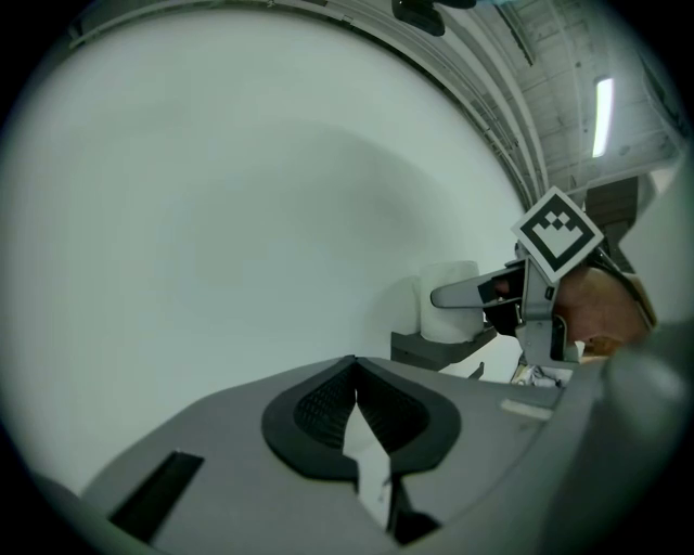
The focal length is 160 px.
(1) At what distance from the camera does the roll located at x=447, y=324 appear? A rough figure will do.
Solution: Roughly 7 inches
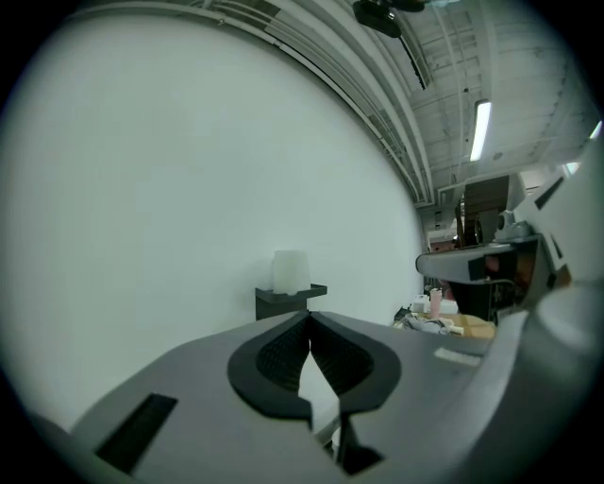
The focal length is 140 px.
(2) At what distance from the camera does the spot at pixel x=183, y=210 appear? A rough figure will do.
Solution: Roughly 10 inches
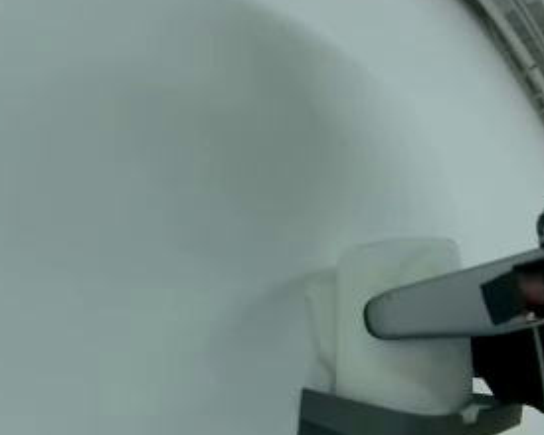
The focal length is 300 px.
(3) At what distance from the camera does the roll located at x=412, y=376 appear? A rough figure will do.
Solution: Roughly 6 inches
